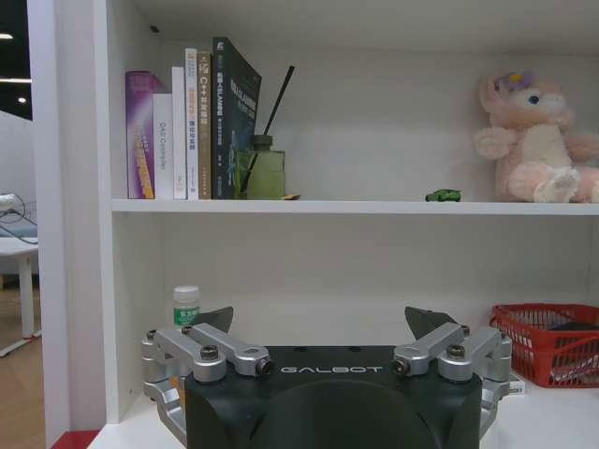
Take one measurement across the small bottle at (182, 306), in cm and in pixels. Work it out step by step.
Real size: about 3.9 cm
Opposite edges: (173, 306), (198, 306)
Size in pixels = 198 - 173 = 25 px
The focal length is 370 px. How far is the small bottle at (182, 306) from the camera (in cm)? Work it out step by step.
Distance = focal length * real size / size in pixels = 370 * 3.9 / 25 = 57.7 cm
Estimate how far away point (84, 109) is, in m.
0.756
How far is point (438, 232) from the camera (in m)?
0.813
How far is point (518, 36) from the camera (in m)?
0.710
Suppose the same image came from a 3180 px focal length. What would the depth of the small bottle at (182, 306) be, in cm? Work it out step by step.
Distance = focal length * real size / size in pixels = 3180 * 3.9 / 25 = 496.1 cm
